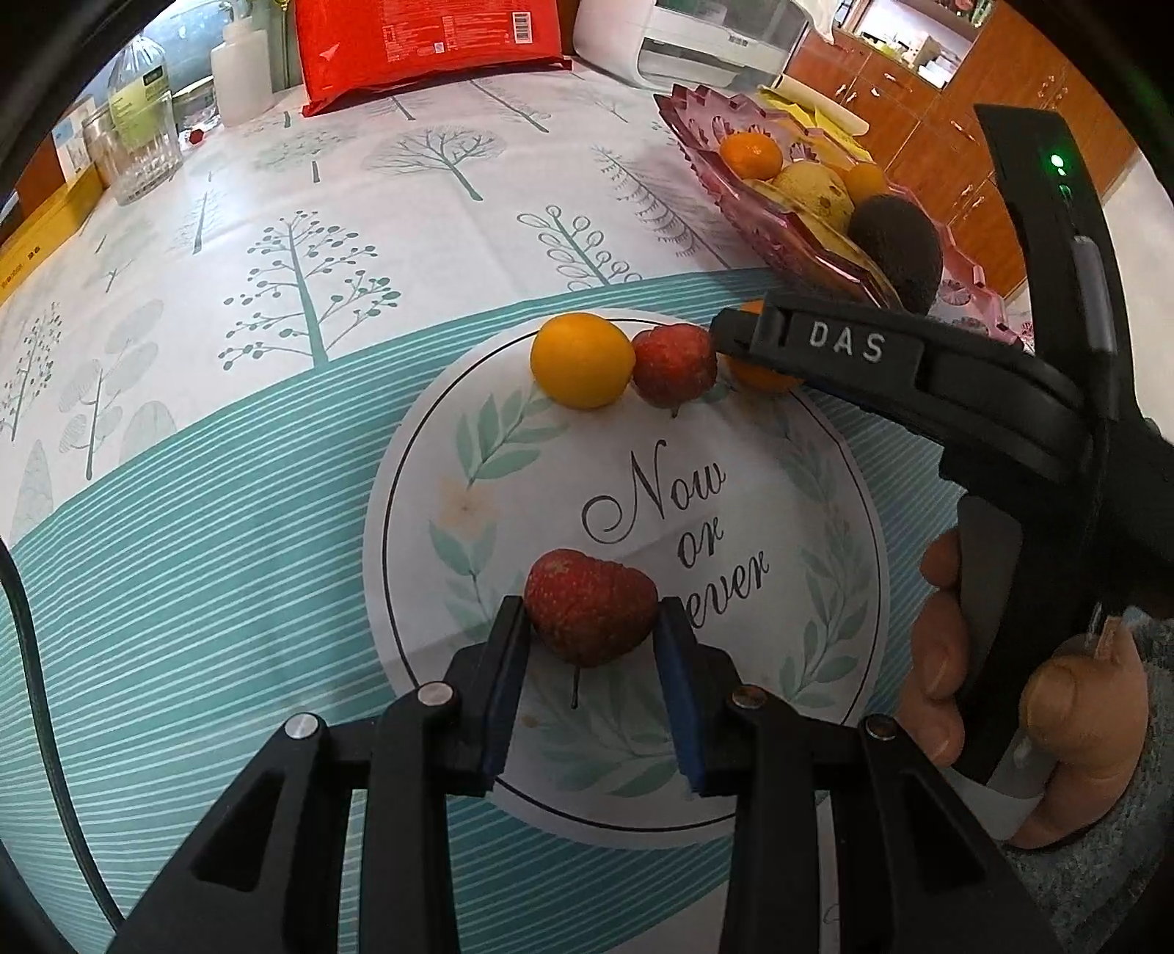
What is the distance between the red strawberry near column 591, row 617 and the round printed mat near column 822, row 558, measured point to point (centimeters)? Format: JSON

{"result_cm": 10.7}

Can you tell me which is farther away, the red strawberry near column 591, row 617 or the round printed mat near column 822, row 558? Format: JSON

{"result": "round printed mat"}

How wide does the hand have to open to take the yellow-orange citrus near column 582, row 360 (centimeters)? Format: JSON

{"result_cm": 3.4}

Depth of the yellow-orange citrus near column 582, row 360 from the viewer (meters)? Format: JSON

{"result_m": 0.138}

